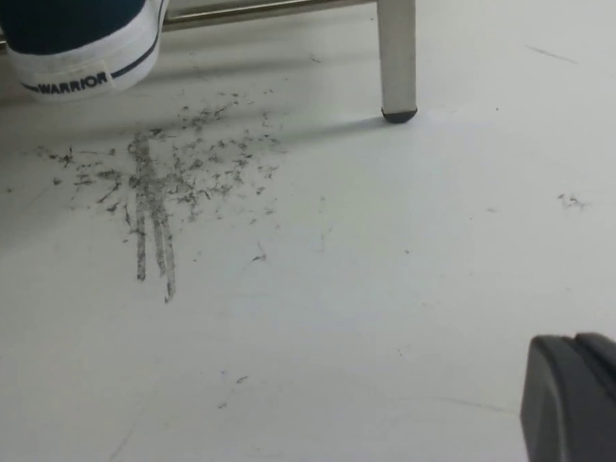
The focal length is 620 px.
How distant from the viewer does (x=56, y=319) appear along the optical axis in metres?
0.300

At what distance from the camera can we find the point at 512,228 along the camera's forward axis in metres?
0.307

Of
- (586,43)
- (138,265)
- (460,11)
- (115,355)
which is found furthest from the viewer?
(460,11)

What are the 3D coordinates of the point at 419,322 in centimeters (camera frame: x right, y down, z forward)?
(4.9, 4.0, 27.1)

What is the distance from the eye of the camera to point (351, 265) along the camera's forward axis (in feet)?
0.988

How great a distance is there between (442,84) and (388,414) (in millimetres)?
248

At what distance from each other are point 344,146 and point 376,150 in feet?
0.066

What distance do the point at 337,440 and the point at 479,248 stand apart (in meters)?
0.120

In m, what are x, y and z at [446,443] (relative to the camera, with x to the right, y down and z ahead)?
(0.052, 0.079, 0.229)

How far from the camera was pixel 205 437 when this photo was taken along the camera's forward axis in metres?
0.244

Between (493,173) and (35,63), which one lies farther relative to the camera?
(493,173)

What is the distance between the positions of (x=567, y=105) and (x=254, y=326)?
24.0 centimetres

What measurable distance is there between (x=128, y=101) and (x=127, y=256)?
0.164m

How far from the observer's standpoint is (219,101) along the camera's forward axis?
431 mm

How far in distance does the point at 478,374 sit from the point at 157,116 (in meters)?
0.283

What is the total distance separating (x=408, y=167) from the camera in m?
0.352

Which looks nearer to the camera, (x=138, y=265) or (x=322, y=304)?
(x=322, y=304)

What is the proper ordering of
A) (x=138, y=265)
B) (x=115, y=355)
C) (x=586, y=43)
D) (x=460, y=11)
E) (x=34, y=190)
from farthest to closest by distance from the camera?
(x=460, y=11)
(x=586, y=43)
(x=34, y=190)
(x=138, y=265)
(x=115, y=355)

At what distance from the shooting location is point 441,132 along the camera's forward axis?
37.3 cm

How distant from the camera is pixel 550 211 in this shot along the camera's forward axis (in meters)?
0.312

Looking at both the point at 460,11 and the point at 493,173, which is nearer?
the point at 493,173

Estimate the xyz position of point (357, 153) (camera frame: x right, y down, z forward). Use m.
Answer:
(0.029, -0.046, 0.368)

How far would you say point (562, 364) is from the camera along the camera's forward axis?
96 mm
